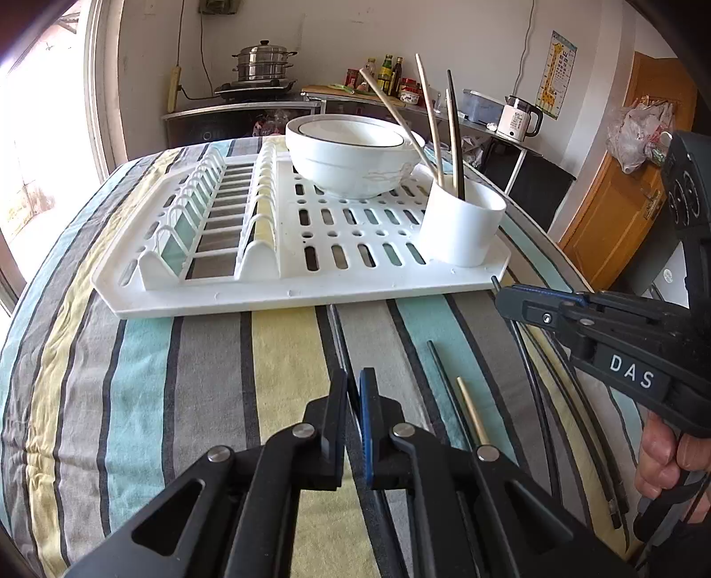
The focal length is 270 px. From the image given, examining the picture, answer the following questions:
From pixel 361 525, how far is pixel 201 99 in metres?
1.542

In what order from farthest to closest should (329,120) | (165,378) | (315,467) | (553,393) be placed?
(329,120), (553,393), (165,378), (315,467)

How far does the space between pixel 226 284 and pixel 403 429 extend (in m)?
0.147

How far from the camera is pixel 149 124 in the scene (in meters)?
0.702

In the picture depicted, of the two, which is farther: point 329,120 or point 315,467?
point 329,120

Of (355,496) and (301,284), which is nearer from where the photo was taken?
(355,496)

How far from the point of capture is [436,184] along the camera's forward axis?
196 millimetres

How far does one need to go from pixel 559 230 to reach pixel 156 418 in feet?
7.652

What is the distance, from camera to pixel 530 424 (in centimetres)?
14.4

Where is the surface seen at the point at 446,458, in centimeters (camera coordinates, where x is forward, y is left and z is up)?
(6.4, -2.6, -4.2)

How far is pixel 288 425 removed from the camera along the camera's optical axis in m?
0.131

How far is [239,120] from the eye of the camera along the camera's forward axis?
97.9cm

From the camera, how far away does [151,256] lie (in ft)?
0.472

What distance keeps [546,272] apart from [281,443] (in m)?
0.334

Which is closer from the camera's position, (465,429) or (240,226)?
(465,429)

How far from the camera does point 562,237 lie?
1.602 m

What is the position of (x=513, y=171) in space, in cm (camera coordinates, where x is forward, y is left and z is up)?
(108.3, -81.9, 67.6)

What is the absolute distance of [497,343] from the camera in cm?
18.6

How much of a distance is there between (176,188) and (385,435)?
348 mm

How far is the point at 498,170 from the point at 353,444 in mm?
1678

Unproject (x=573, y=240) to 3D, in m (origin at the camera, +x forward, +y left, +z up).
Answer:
(1.466, -1.629, 0.479)

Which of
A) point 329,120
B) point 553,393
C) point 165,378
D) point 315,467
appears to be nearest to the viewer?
point 315,467

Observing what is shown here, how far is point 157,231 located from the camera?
16.4cm
